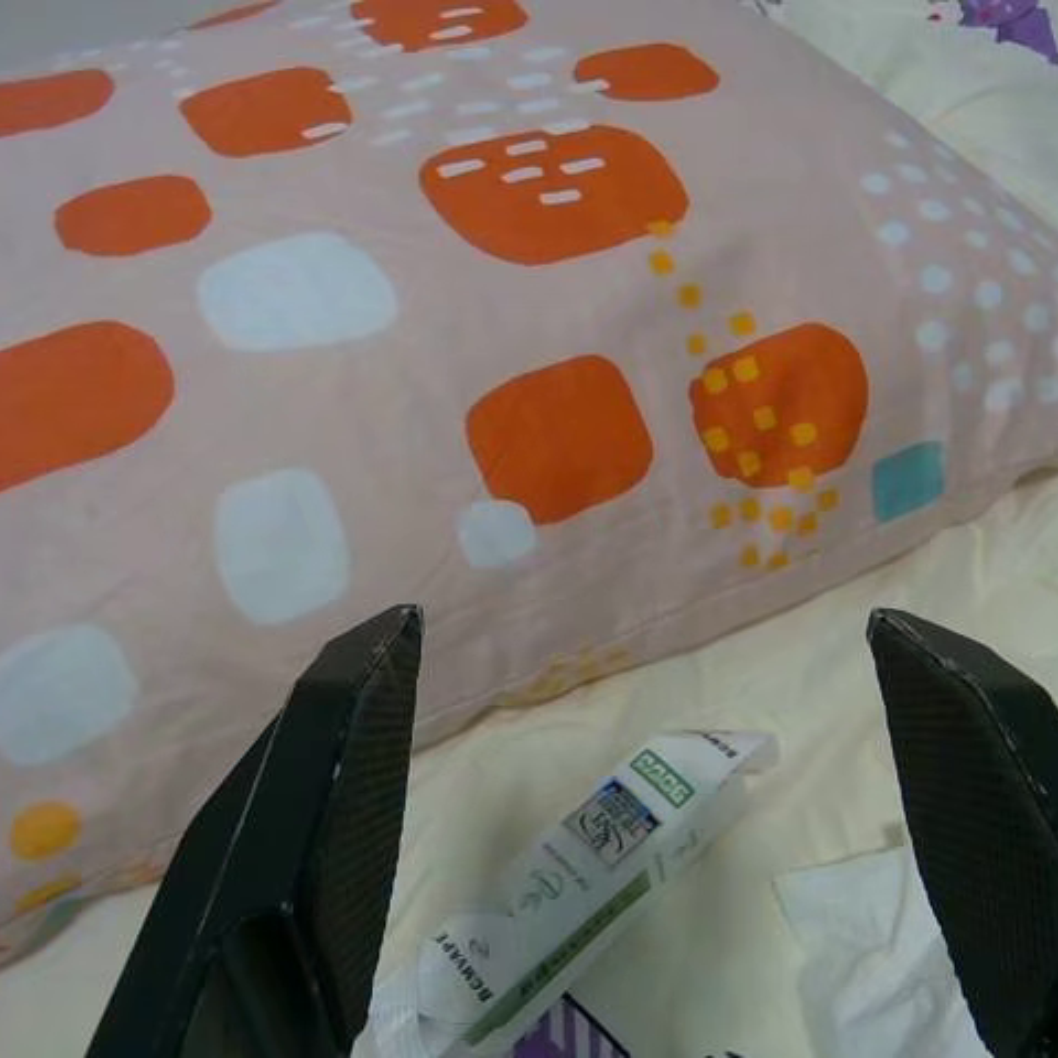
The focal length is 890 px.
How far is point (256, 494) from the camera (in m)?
0.257
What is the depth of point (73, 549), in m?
0.242
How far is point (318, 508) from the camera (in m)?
0.261
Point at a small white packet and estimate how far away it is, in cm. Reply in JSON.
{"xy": [576, 847], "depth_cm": 28.9}
